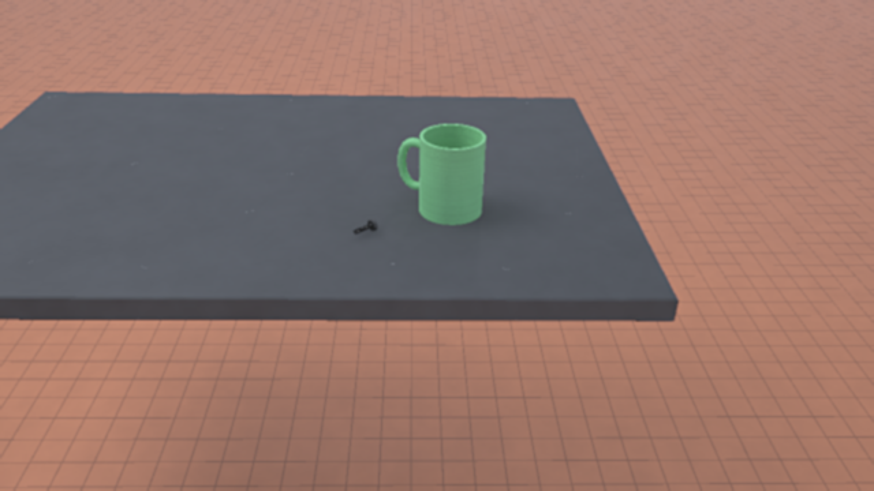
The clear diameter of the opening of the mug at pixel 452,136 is 72 mm.
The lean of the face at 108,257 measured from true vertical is 90 deg.
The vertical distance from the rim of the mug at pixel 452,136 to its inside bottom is 94 mm.
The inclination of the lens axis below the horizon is 31 deg.
